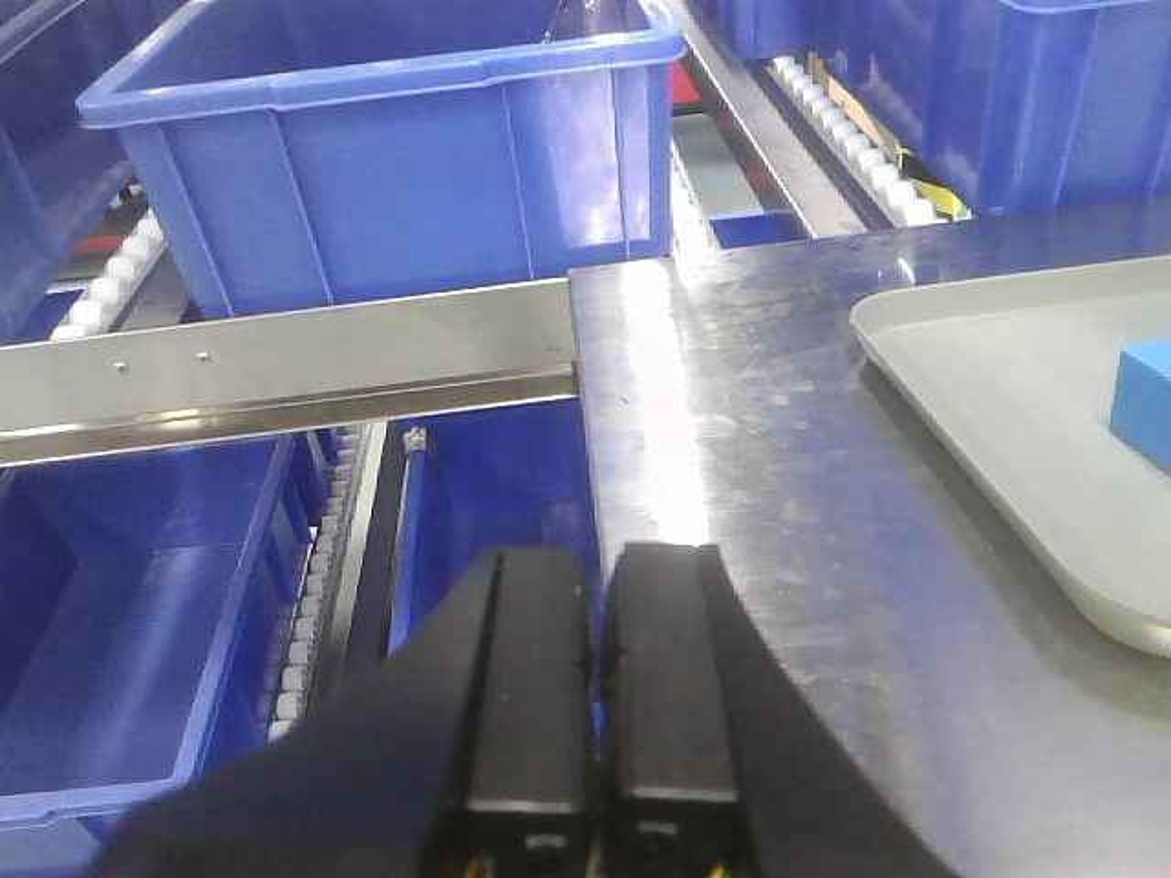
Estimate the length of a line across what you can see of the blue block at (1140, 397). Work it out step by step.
Actual size ≈ 3.9 cm
Edges: (1140, 342), (1140, 450)
Size in the image = 450 − 342 = 108 px
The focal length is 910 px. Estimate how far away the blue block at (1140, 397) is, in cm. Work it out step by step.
Depth = focal length × actual size / size in the image = 910 × 3.9 / 108 = 32.9 cm
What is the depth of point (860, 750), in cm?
25.7
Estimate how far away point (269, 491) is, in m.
1.07
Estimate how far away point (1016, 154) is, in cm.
55.7
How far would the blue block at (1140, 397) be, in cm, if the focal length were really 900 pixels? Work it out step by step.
Depth = focal length × actual size / size in the image = 900 × 3.9 / 108 = 32.5 cm
